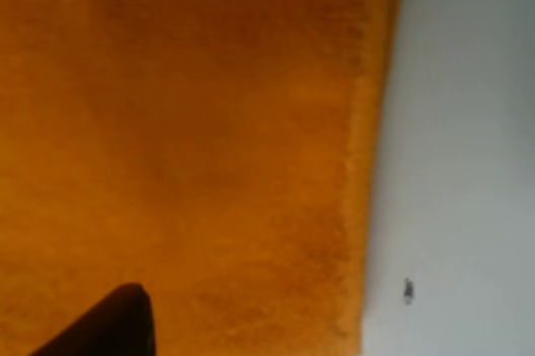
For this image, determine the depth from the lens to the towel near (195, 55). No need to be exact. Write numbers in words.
five inches
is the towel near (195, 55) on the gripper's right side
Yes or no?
no
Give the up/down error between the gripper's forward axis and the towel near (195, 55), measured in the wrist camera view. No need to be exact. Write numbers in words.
up: two inches
